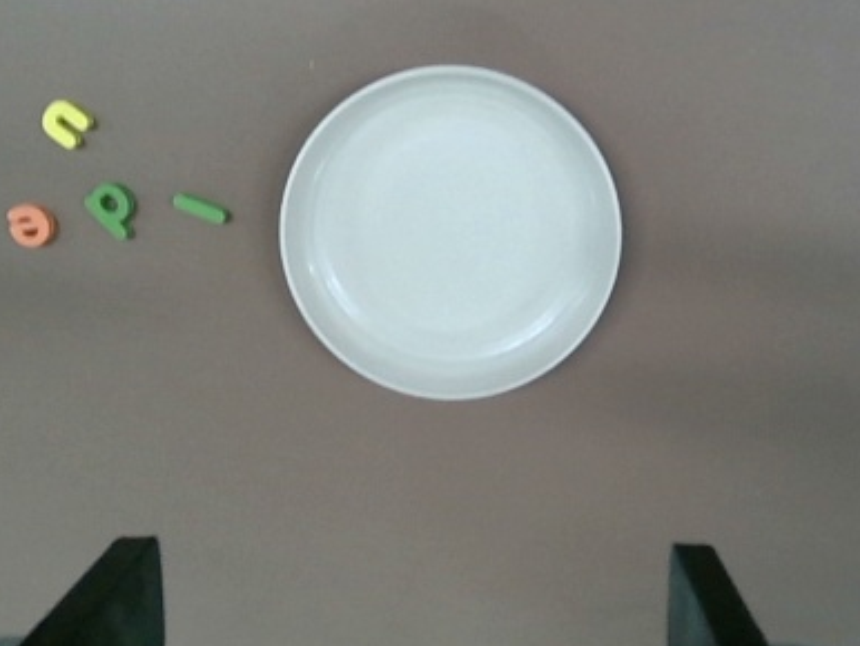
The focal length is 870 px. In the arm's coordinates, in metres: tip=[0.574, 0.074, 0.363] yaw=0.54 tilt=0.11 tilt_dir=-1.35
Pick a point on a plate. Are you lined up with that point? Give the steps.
Plate: at (453, 223)
Where the gripper would land: (477, 213)
Offset right in the picture ≈ -0.014 m
Offset up in the picture ≈ -0.007 m
Picture right, in the arm's axes = (cos(yaw), sin(yaw)) = (cos(0.54), sin(0.54)) = (0.858, 0.514)
Picture up, in the arm's axes = (-sin(yaw), cos(yaw)) = (-0.514, 0.858)
Move = offset right × picture right + offset up × picture up = -0.014 × (0.858, 0.514) + (-0.007) × (-0.514, 0.858) = (-0.008, -0.013) m
Goal = tip + move = (0.574, 0.074) + (-0.008, -0.013) = (0.566, 0.061) m
Length of the move = √((-0.008)² + (-0.013)²) = 0.015 m
Lined up (within 0.02 m)? 0.015 < 0.02, so yes
